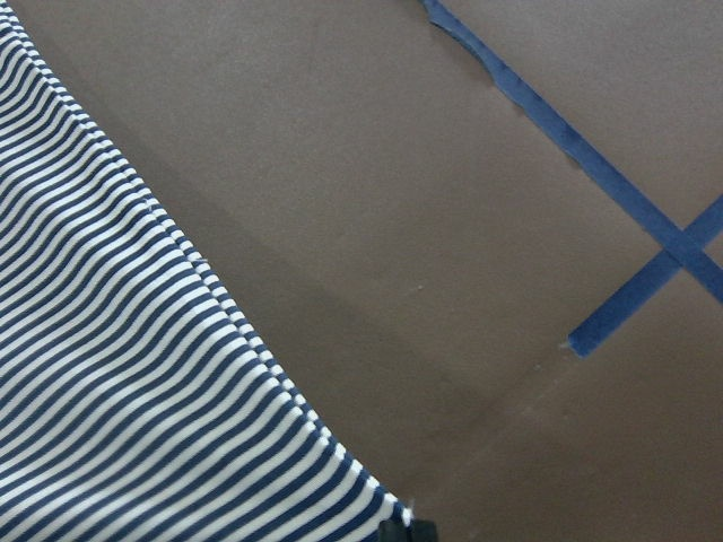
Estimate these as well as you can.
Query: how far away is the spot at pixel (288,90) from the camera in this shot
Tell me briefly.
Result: The distance from the camera to the spot at pixel (288,90) is 231 mm.
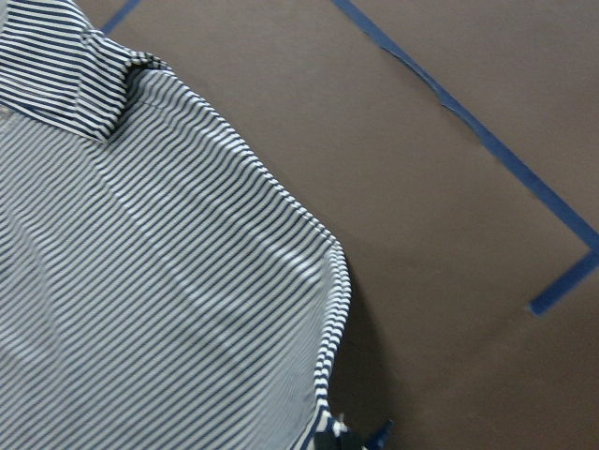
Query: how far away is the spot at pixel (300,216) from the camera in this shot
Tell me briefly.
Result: The distance from the camera to the spot at pixel (300,216) is 303 mm.
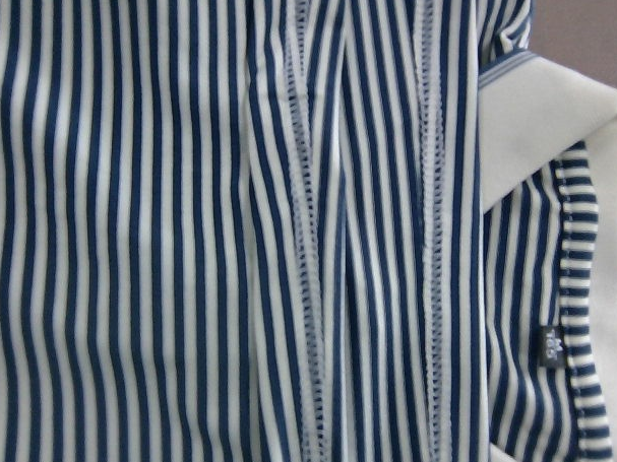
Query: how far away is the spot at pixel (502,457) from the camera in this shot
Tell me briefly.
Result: The distance from the camera to the spot at pixel (502,457) is 153 mm.
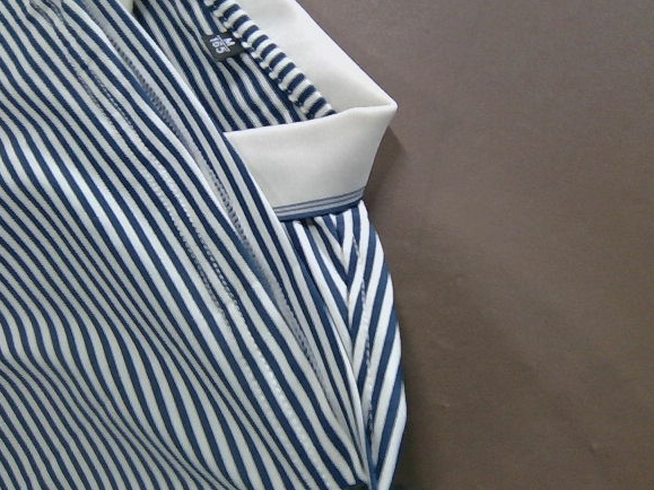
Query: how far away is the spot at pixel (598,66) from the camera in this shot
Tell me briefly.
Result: The distance from the camera to the spot at pixel (598,66) is 208 mm.
